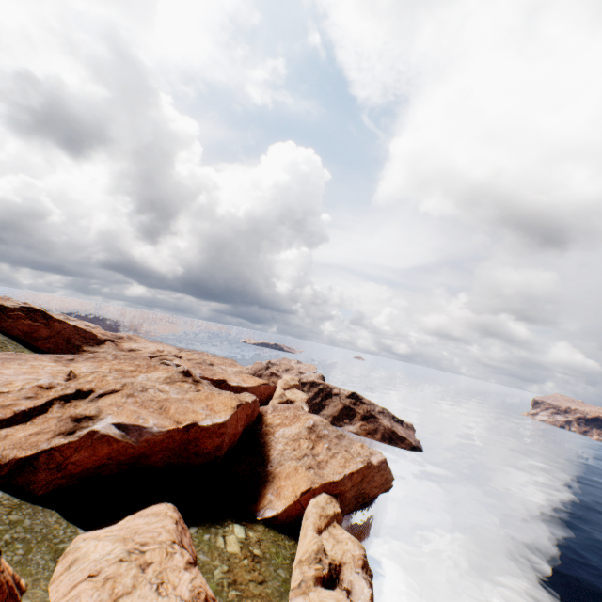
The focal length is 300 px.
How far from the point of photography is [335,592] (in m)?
26.8

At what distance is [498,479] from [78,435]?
82.9m

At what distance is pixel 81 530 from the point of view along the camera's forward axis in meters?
23.9

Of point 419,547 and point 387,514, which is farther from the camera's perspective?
point 387,514

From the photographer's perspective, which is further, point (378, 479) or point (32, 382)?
point (378, 479)

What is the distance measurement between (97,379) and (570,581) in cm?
6832

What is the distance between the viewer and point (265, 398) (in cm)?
7669

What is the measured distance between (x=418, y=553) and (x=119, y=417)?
40192mm

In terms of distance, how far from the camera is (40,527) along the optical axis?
22.7 m

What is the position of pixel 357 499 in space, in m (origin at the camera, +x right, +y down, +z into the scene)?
(8.49, 29.68, 44.91)

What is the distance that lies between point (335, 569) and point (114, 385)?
112 ft

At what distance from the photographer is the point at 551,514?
189 ft

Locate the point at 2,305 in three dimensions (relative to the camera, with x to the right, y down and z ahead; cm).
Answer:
(-5752, 82, 5797)

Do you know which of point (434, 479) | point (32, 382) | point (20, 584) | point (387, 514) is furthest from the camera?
point (434, 479)

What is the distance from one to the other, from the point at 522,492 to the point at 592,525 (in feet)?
35.7

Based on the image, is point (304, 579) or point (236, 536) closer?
point (304, 579)

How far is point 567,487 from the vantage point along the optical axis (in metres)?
73.3

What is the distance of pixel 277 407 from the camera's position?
64.1 m

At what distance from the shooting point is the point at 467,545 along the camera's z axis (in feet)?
140

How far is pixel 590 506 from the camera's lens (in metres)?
64.8

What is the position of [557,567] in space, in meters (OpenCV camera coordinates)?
(35.47, 36.90, 41.66)

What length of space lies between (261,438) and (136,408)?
24.8m

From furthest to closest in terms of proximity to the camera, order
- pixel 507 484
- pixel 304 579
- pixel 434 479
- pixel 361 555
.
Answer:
pixel 507 484
pixel 434 479
pixel 361 555
pixel 304 579
